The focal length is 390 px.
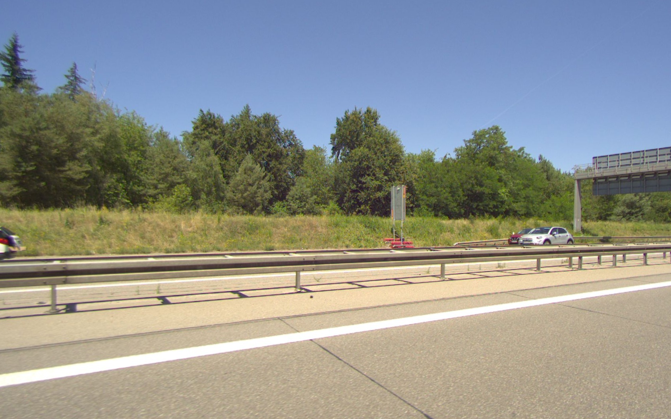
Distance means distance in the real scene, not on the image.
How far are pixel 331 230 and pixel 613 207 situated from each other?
65223 mm

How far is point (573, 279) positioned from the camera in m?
9.29

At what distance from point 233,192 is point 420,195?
2383 centimetres

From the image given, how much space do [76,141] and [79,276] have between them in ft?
121

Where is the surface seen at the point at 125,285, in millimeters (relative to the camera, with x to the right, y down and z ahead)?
(-4275, 1481, 8028)

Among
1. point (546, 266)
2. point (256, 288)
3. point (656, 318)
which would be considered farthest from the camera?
point (546, 266)

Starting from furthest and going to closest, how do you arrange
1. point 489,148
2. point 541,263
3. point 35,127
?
point 489,148, point 35,127, point 541,263

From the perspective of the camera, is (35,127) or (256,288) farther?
(35,127)

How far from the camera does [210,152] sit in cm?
4940

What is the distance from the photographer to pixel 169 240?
24805 millimetres

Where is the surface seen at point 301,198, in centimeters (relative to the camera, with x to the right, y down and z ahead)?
(-476, -140, 5477)

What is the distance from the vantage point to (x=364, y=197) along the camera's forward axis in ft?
161

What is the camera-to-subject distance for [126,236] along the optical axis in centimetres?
2413

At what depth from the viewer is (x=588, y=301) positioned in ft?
21.6

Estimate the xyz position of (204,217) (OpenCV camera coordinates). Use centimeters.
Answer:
(-935, 55, 2815)

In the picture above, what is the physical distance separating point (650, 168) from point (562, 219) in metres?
10.5

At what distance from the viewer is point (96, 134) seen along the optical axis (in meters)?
40.2

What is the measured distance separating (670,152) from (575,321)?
47.6 m

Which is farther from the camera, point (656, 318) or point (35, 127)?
point (35, 127)

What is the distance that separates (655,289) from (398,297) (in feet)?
18.9

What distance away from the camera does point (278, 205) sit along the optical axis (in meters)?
54.6

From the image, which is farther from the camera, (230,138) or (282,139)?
(282,139)

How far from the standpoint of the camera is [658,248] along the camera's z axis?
17.2 meters
